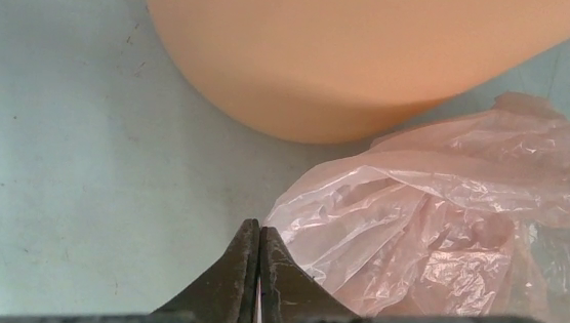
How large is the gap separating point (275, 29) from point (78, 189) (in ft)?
0.44

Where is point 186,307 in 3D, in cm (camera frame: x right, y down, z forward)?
(-1.8, 2.7, 7.9)

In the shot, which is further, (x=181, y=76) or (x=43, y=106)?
(x=181, y=76)

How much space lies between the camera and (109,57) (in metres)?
0.26

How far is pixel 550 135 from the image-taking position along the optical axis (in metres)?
0.25

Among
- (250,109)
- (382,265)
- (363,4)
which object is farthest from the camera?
(250,109)

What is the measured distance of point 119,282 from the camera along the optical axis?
0.739ft

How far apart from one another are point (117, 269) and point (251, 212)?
8.2 cm

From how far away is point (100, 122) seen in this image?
24.5 centimetres

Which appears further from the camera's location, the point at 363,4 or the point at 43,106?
the point at 43,106

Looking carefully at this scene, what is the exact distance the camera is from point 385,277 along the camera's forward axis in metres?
0.23

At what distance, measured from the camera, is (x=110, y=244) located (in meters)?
0.23

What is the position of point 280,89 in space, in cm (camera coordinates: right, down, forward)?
(-0.3, -3.5, 22.0)

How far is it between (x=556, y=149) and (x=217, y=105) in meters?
0.19

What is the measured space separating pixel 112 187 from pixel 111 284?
52mm

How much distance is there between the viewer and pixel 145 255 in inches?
9.20

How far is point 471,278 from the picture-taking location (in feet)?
0.78

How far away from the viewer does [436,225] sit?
0.23 metres

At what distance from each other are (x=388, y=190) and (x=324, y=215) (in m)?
0.04

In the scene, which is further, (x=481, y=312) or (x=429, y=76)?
(x=481, y=312)

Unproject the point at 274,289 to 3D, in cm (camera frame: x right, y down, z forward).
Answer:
(-0.2, 2.6, 8.9)

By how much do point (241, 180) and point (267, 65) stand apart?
0.08 m

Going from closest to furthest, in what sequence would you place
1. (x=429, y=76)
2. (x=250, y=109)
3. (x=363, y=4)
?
(x=363, y=4), (x=429, y=76), (x=250, y=109)
